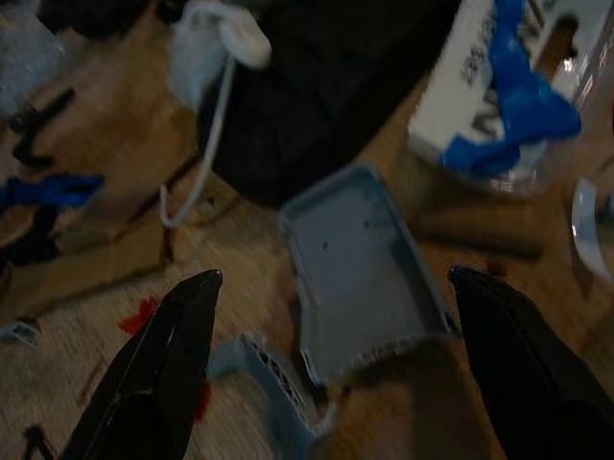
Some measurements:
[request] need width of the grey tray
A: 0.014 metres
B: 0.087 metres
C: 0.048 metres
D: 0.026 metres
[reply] C
